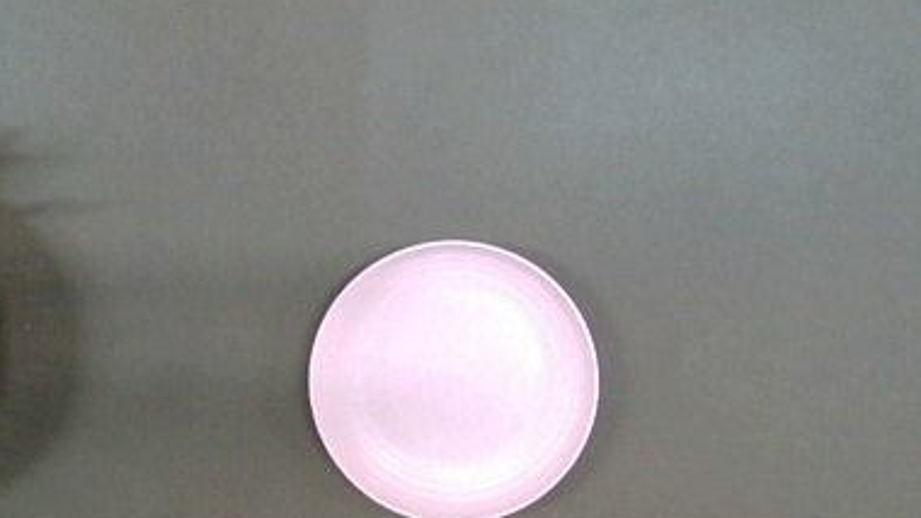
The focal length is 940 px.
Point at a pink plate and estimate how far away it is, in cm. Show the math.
Pixel: (456, 364)
Endpoints: (311, 382), (597, 382)
Span in the image = 597 - 311 = 286 px
Real span ≈ 19.5 cm
Distance from the camera = focal length · real span / span in the image = 940 · 19.5 / 286 = 64.1 cm
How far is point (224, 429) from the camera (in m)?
0.669
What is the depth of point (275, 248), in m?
0.656
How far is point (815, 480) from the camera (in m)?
0.665
